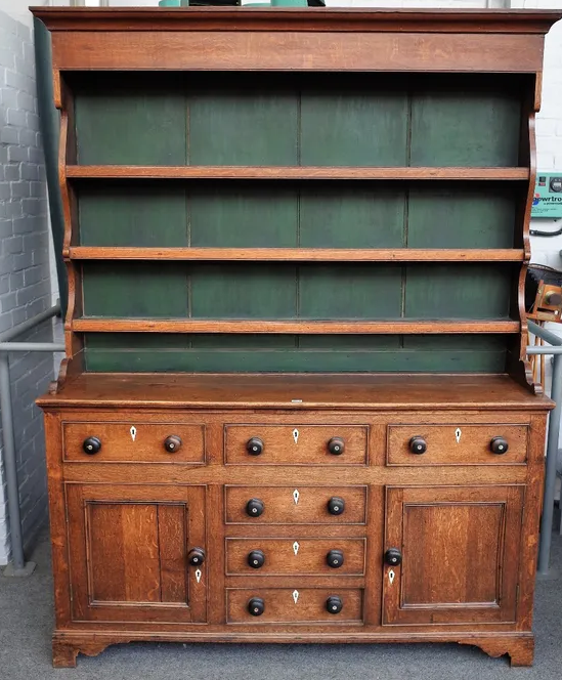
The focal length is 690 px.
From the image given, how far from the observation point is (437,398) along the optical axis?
2220 mm

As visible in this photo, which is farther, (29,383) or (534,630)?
(29,383)

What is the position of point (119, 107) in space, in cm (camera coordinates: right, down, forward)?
(-57, -82, 243)

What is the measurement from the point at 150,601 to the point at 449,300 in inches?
58.7

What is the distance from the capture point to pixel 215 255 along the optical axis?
2.32 meters

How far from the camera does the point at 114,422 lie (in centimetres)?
220

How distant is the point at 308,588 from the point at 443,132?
5.38 ft

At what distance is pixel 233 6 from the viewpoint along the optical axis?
2.14 metres

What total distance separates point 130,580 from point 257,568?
0.42 m

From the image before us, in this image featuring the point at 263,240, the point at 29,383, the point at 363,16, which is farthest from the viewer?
the point at 29,383

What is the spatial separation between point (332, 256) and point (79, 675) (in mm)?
1614

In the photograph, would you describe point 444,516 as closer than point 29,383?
Yes

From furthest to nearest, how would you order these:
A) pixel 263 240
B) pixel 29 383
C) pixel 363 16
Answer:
pixel 29 383 → pixel 263 240 → pixel 363 16

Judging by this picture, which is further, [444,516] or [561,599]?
[561,599]

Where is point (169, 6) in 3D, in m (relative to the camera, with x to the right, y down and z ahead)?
(-0.36, -1.08, 2.23)

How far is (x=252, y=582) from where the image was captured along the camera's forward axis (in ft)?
7.50

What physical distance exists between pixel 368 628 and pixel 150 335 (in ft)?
4.16

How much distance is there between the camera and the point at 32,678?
88.9 inches

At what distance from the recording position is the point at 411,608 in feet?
7.50

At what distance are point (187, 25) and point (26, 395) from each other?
68.2 inches

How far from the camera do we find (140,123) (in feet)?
8.02

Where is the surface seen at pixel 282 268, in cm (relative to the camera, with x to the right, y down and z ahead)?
(0, -26, 255)

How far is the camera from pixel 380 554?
2.26 metres
